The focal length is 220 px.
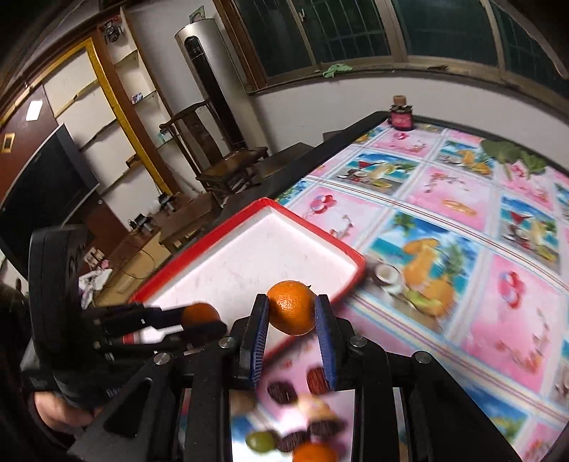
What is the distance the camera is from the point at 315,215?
31.8 cm

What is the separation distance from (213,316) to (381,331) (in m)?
0.153

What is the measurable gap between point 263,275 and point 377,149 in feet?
1.134

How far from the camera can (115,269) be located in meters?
1.320

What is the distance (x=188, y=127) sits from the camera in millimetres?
1313

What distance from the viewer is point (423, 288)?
18.8cm

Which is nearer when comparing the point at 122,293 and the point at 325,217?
the point at 325,217

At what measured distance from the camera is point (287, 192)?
1.260ft

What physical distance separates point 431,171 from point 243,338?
0.381m

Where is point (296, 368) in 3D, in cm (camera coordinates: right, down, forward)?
(0.5, 11.3, 17.9)

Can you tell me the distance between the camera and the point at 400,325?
17.3 centimetres

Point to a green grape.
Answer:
(261,440)

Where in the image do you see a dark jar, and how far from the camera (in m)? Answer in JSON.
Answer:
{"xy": [401, 115], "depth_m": 0.410}

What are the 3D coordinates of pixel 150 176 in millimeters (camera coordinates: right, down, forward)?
(-1242, -608, 1596)

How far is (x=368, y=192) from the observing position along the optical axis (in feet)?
1.033

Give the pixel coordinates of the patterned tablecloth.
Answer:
(498, 319)

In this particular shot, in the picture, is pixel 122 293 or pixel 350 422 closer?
pixel 350 422

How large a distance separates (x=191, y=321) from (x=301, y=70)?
1.816 metres

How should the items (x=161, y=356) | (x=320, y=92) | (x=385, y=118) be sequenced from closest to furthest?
(x=161, y=356)
(x=385, y=118)
(x=320, y=92)

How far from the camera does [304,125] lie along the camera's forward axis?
159.3cm
